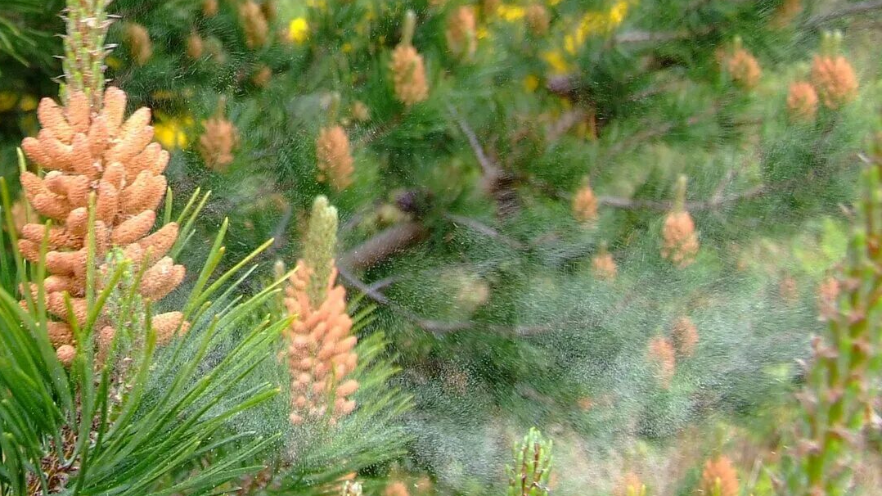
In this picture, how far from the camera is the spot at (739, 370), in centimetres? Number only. 60.4
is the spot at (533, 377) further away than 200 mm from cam yes
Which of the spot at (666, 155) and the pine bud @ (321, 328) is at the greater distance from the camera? spot at (666, 155)
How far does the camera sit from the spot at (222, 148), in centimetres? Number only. 54.7
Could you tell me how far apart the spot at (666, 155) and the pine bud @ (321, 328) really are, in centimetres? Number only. 29.5
